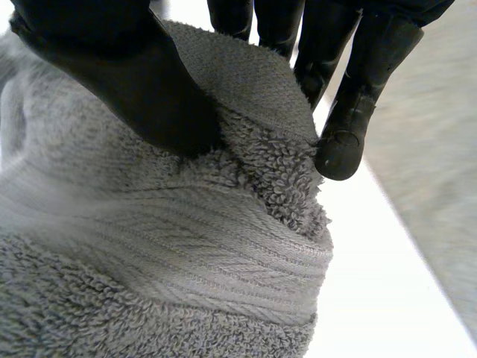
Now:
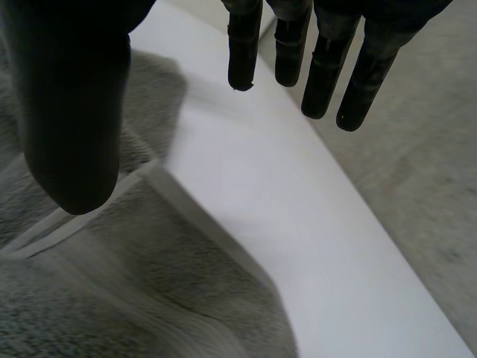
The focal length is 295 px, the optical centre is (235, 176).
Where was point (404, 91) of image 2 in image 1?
[457, 112]
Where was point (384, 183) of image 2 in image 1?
[424, 207]
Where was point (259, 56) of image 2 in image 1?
hidden
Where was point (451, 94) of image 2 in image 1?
out of view
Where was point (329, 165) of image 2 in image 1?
[366, 182]
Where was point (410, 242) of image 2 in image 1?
[447, 272]
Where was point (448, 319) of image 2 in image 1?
out of view
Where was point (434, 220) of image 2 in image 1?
out of view
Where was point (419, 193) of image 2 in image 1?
[463, 222]
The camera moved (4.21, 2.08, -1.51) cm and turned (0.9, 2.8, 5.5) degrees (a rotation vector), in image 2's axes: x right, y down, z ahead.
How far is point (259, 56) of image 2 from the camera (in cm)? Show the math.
Match in image 1: hidden, so can't triangulate
Depth by eye ≈ 92.3 cm
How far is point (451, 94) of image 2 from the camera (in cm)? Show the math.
Match in image 1: out of view, so can't triangulate
Depth by eye ≈ 55.5 cm
